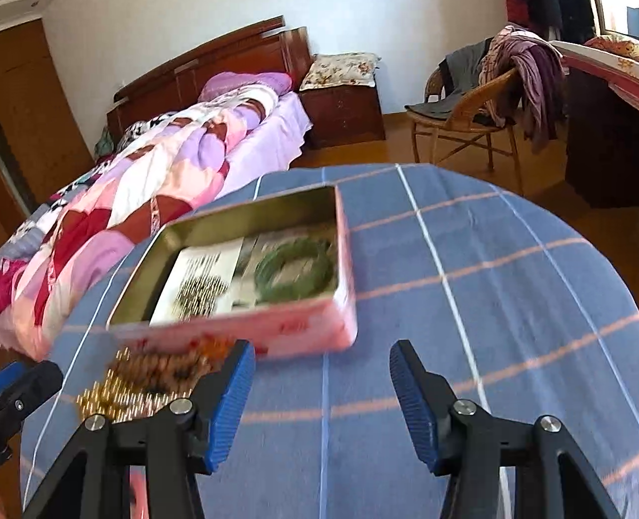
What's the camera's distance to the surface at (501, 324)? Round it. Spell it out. seventeen centimetres
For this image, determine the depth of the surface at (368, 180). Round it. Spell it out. thirty-four centimetres
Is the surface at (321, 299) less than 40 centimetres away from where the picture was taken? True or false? true
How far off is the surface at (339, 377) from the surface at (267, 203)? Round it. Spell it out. eighteen centimetres
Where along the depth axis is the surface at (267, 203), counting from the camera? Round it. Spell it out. twenty-nine centimetres
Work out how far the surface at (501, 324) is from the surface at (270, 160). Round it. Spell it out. one hundred thirty centimetres
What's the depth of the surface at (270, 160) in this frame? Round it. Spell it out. one hundred thirty-three centimetres
